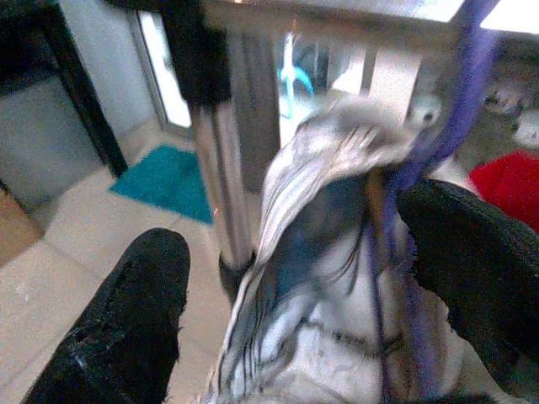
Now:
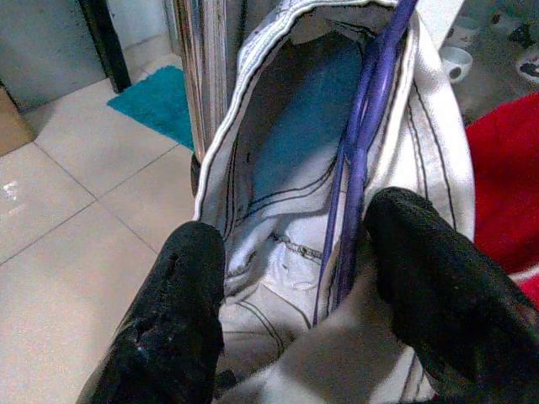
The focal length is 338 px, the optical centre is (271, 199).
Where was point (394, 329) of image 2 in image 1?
on the gripper
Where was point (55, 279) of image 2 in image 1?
hidden
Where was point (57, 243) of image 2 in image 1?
hidden
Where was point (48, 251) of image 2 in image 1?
hidden
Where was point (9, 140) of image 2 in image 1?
[18, 242]
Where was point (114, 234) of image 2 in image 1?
hidden
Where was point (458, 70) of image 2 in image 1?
[428, 118]
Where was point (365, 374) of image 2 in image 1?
out of view
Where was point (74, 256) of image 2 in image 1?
hidden
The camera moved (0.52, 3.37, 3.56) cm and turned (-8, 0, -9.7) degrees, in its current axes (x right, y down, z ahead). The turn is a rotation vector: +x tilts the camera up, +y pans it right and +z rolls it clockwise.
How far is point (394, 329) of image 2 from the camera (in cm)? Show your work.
Match in image 1: it moves with the camera, so can't triangulate
Depth by eye ≈ 7.8 cm
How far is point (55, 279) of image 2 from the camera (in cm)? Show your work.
Match in image 1: hidden, so can't triangulate
Depth by eye ≈ 89.8 cm
